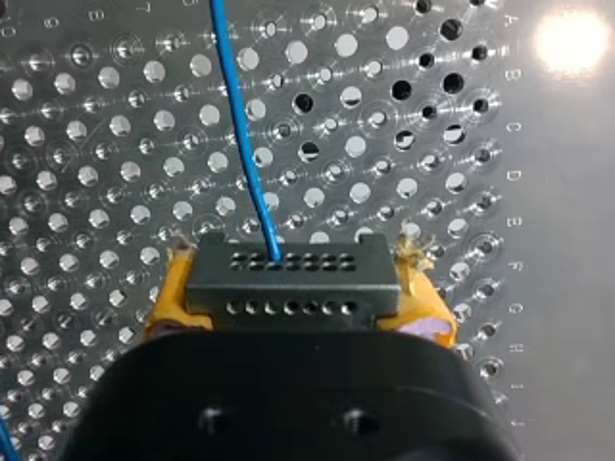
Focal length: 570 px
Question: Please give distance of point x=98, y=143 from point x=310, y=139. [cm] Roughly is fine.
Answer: 9 centimetres

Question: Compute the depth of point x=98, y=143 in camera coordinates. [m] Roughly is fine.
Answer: 0.25 metres

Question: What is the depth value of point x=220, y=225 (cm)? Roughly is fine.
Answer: 26 centimetres

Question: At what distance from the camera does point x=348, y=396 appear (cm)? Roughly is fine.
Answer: 7 centimetres

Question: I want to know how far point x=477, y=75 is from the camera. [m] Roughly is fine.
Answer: 0.23 metres

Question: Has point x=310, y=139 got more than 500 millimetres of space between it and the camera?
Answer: No

